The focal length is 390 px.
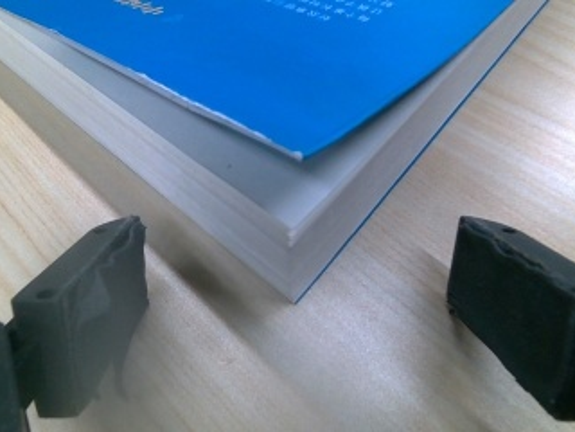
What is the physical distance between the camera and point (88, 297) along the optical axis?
0.065 m

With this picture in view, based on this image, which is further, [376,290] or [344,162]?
[376,290]

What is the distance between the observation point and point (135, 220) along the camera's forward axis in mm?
84

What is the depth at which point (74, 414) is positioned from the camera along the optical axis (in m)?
0.063

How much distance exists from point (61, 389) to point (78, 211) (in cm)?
6.5

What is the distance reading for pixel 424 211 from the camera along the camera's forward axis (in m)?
0.118

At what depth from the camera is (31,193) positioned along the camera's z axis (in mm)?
115

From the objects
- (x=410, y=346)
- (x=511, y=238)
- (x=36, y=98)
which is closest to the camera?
(x=511, y=238)

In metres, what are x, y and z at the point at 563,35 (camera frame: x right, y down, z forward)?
(0.108, -0.071, 0.160)

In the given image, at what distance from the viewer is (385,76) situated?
0.288 ft

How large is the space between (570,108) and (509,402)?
4.08 inches

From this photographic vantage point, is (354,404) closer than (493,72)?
Yes

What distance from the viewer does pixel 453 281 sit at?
0.317 ft

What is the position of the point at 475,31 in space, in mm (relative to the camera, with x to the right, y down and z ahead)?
(48, -47, 103)

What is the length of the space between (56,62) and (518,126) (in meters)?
0.144

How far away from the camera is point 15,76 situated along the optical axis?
0.138 m

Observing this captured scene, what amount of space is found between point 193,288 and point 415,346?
0.193 ft
